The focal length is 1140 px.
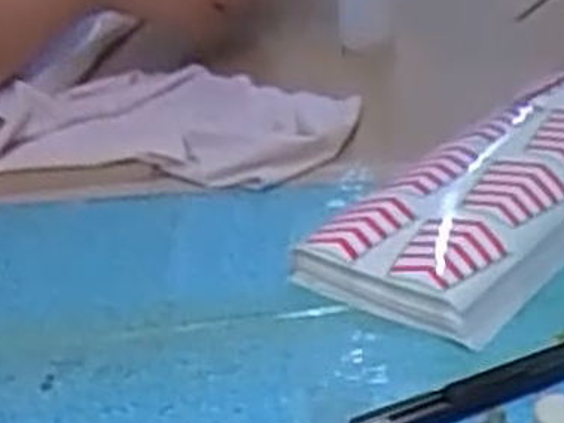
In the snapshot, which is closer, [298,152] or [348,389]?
[348,389]

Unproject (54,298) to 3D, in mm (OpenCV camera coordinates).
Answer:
(-99, 39, 518)

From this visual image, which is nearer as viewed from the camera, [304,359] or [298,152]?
[304,359]

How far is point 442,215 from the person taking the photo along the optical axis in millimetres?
497

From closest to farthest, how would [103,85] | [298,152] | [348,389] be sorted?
[348,389], [298,152], [103,85]

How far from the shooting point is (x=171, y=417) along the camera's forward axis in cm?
44.6

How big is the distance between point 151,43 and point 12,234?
183 millimetres

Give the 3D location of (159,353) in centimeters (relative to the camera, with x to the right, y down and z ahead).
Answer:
(-5.0, 5.9, 47.8)

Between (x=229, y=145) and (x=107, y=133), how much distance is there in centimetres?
7.4

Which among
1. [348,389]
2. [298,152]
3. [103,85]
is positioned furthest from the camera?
[103,85]

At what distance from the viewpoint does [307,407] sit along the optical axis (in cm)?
43.9

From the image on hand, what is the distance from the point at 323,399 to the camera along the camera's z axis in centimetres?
44.0

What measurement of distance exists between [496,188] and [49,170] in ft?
0.782

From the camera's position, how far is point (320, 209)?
1.831 ft

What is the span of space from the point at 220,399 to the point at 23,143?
0.234 metres

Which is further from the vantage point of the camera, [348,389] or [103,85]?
[103,85]

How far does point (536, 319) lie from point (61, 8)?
0.379 meters

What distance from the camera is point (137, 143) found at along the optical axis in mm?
615

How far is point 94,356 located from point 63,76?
0.969 feet

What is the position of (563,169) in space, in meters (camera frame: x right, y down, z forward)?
(0.131, -0.020, 0.524)

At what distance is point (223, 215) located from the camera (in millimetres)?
567

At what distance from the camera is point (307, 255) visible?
511mm

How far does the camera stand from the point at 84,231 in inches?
22.05
